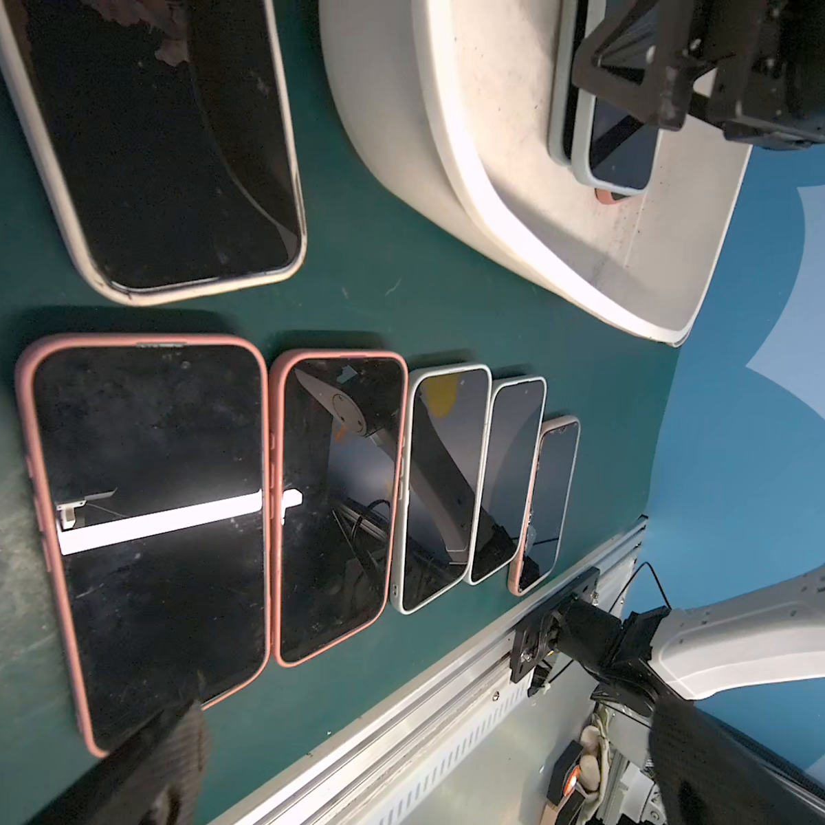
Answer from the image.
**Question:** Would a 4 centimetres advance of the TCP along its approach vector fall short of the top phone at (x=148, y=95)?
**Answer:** yes

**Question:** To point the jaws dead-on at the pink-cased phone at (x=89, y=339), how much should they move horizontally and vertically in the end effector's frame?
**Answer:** 10.1 centimetres to the left; 5.3 centimetres up

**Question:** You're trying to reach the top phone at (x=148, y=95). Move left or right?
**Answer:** left

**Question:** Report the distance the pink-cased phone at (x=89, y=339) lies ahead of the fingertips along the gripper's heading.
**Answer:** 7.4 centimetres

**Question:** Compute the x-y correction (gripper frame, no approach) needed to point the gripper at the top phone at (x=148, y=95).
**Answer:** 8.0 centimetres to the left; 11.2 centimetres up

